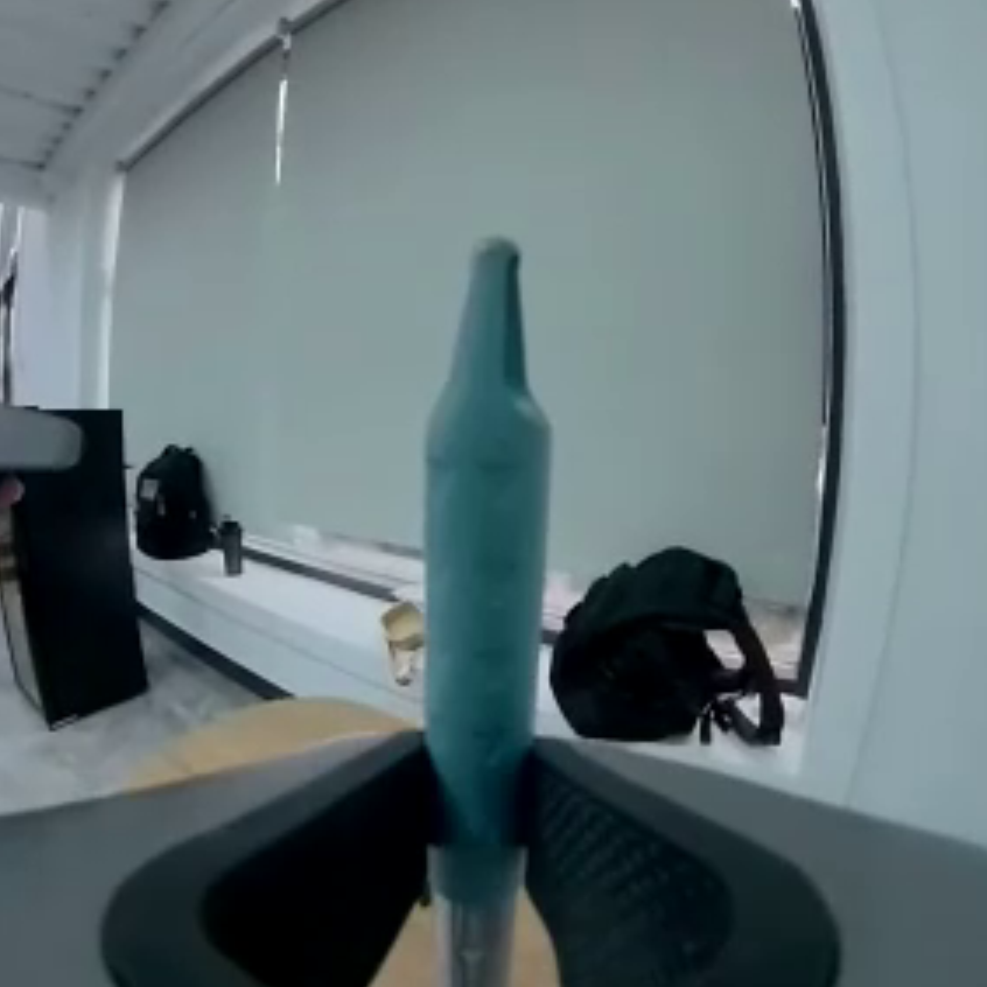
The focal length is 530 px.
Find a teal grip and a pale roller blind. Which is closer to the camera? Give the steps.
Teal grip: pixel (484, 435), depth ≈ 9.5 cm
Pale roller blind: pixel (586, 78), depth ≈ 106.6 cm
Compare the depths: 9.5 < 106.6
Closer: teal grip
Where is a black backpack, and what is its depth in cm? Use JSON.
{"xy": [173, 523], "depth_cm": 210.9}
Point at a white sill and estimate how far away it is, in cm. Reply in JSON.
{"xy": [306, 635], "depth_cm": 153.2}
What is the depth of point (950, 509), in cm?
63.7
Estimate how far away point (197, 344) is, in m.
2.098
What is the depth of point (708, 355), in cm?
102.2
